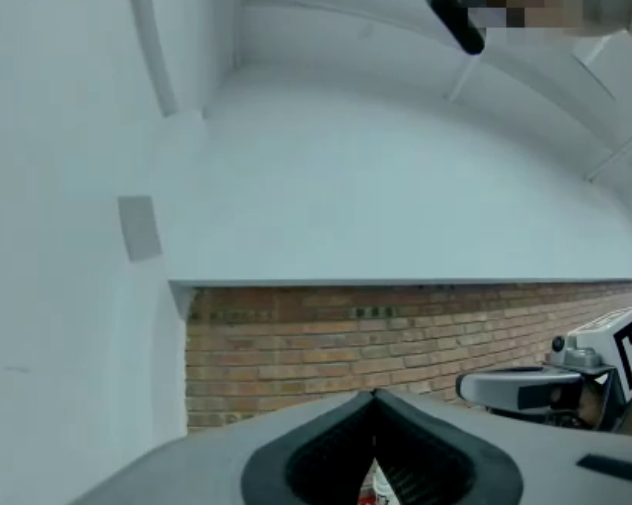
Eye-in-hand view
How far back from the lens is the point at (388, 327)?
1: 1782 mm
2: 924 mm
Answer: 2
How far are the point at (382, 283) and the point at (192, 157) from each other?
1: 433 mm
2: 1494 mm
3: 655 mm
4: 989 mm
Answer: 4
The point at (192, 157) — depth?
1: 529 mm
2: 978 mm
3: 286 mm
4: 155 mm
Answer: 2
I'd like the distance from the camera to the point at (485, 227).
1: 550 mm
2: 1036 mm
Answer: 2
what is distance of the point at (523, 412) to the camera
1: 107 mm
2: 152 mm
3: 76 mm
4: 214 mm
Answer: 1
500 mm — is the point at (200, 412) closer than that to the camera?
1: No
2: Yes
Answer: 1
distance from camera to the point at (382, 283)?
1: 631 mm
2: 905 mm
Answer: 2
